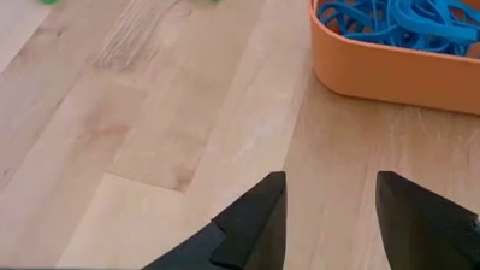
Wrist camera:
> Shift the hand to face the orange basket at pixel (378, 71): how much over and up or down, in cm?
right: 3.4 cm / up: 1.2 cm
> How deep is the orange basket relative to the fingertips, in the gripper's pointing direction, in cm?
11.4 cm
